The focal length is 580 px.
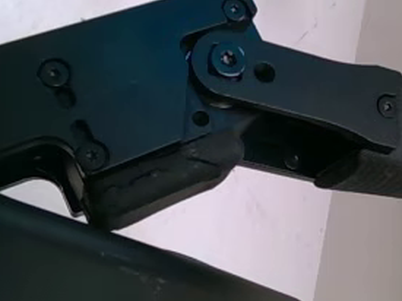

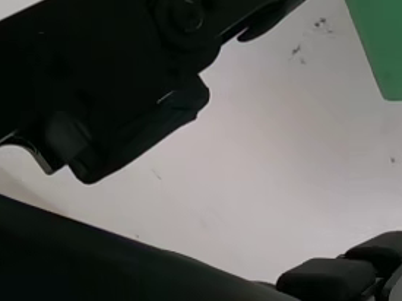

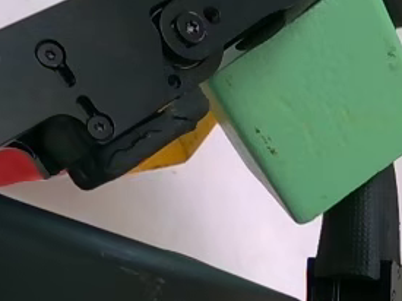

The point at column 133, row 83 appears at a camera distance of 0.09 m.
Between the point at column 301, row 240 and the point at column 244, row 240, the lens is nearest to the point at column 244, row 240.
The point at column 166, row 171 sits 0.32 m from the camera.
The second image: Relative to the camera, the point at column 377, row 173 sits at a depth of 0.32 m.
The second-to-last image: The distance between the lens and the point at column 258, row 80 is 0.32 m.
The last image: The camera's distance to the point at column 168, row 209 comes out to 0.31 m.
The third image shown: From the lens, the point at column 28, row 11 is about 0.26 m away.
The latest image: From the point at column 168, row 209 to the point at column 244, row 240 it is 0.07 m.
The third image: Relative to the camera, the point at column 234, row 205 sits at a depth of 0.36 m.
